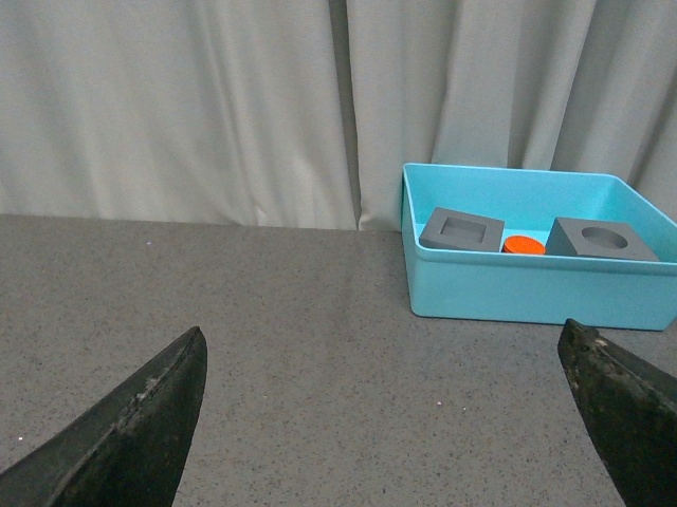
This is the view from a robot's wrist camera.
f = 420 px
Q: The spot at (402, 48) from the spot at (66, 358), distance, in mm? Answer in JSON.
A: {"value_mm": 529}
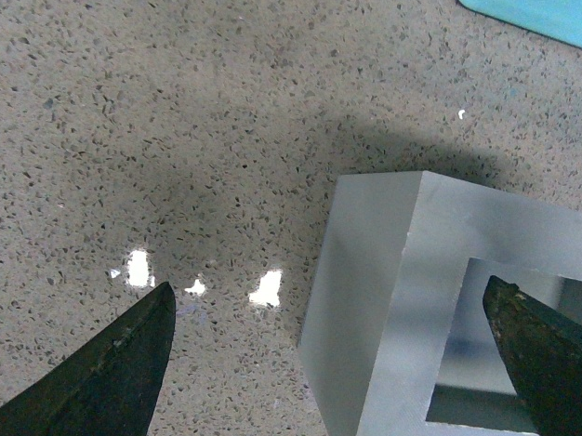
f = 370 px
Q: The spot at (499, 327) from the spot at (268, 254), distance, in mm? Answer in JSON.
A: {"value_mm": 103}
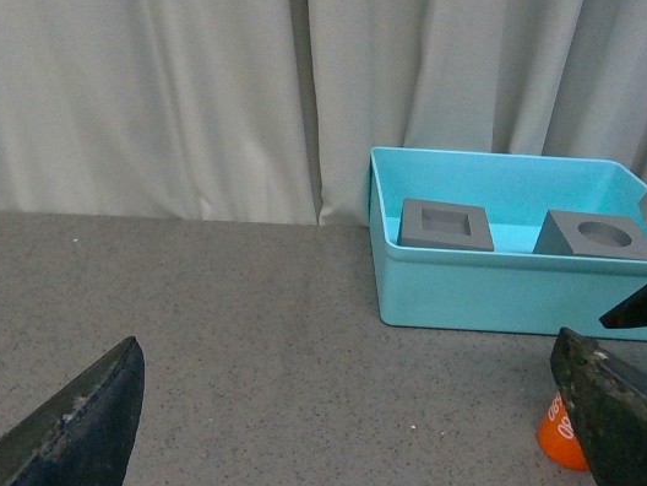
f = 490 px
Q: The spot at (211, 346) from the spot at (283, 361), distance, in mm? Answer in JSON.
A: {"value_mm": 73}
